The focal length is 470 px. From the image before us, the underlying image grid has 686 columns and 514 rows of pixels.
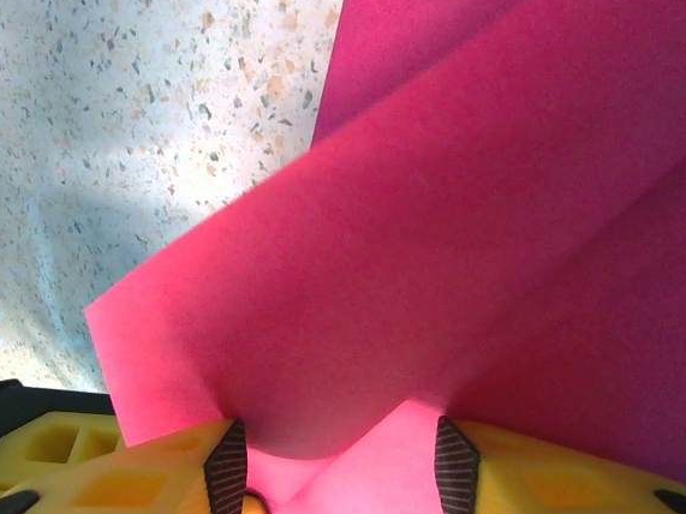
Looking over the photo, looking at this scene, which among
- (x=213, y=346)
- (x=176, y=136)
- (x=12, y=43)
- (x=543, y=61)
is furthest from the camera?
(x=12, y=43)

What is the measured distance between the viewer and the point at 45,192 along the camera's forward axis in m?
0.173

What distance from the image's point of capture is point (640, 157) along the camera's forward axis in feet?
0.205

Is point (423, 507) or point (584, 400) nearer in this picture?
point (584, 400)

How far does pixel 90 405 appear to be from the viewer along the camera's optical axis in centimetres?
12.1

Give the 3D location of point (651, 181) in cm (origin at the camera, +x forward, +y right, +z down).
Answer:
(6.3, 4.1, -1.0)

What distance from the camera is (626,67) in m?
0.059

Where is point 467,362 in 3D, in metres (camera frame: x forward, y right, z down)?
(0.084, 0.022, 0.019)

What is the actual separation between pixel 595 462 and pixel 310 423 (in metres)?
0.050

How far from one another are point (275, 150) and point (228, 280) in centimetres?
3.5

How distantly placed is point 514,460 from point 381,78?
0.066 metres

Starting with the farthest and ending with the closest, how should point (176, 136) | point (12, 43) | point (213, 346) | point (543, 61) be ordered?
point (12, 43) → point (176, 136) → point (213, 346) → point (543, 61)

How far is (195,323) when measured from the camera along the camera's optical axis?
0.082 metres

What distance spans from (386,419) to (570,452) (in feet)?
0.118

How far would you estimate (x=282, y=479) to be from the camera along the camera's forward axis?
10.7 cm

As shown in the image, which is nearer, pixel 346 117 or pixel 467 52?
pixel 467 52

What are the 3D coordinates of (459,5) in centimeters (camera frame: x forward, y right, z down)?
(7.2, 1.8, -3.8)

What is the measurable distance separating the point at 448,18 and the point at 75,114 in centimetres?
12.4

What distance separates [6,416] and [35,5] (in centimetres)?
12.3

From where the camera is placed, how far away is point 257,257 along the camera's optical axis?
0.077 m

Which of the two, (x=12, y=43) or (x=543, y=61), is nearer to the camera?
(x=543, y=61)

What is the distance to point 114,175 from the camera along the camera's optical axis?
0.464 feet

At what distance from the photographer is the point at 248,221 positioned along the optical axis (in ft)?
0.247
